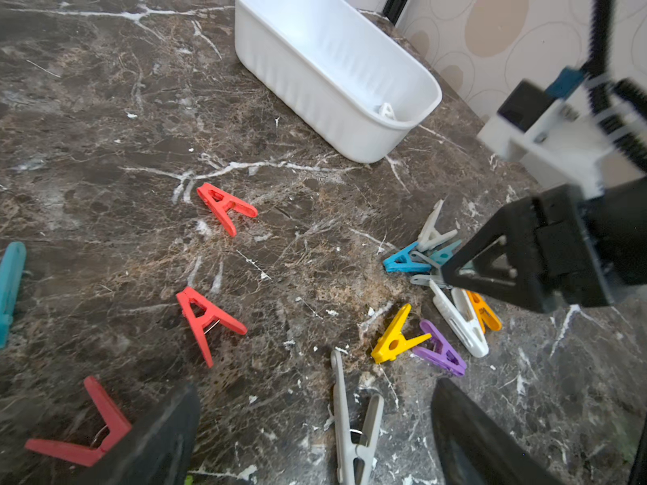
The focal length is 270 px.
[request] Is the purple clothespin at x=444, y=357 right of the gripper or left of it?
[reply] right
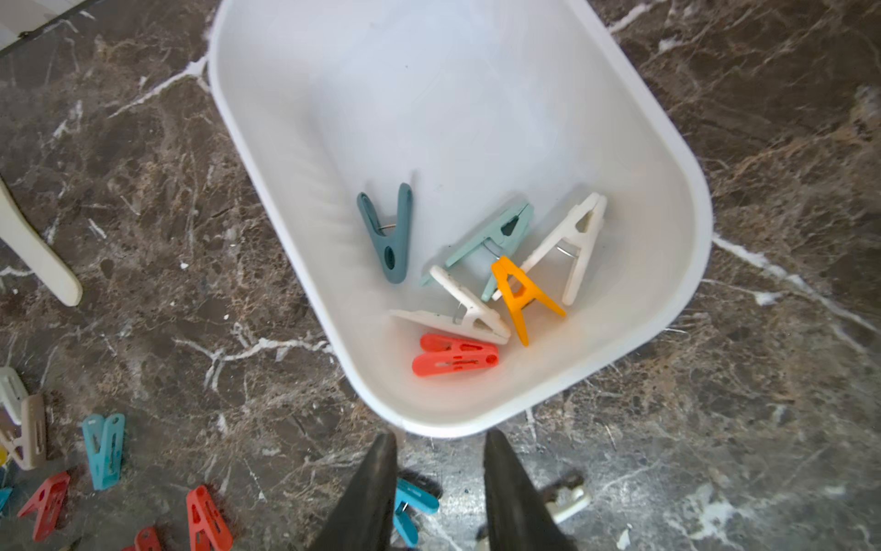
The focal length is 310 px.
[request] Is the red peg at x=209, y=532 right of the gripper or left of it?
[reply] left
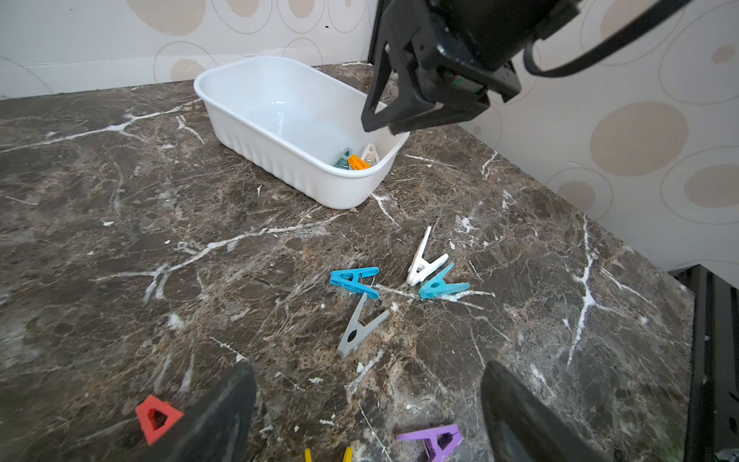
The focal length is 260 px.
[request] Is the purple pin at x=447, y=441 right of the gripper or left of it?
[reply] right
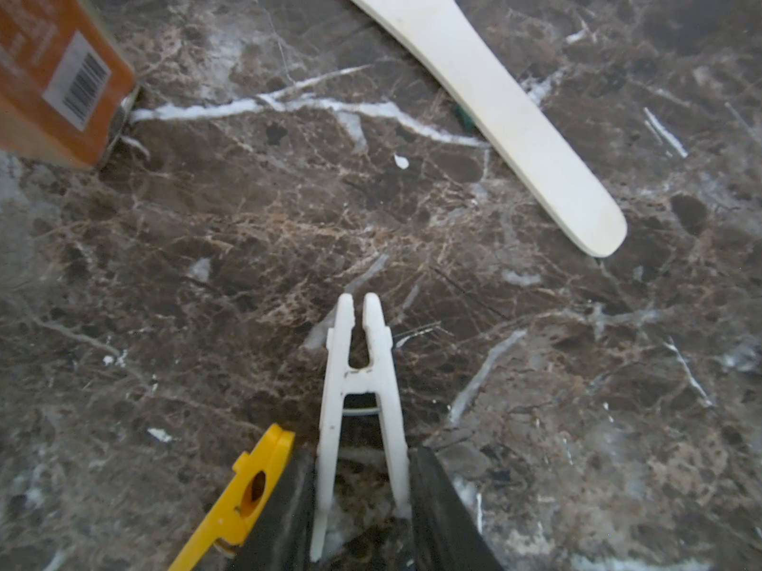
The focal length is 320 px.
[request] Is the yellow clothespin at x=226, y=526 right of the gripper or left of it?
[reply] left
